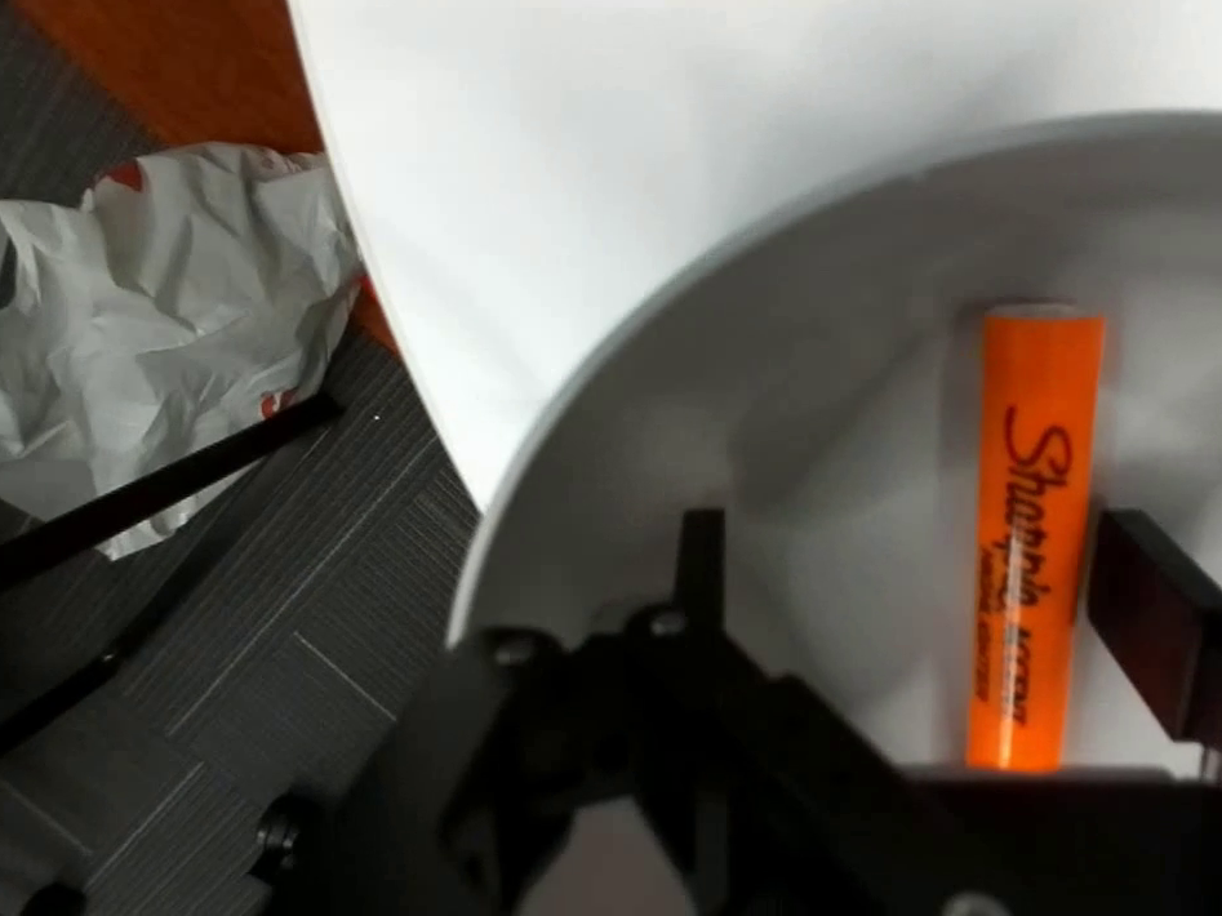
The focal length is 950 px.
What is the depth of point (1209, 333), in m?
0.16
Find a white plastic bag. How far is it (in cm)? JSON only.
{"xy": [183, 323], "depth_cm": 73.2}
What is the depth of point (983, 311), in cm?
15.7
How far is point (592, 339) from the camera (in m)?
0.18
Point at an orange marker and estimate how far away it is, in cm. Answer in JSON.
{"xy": [1036, 503], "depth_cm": 16.0}
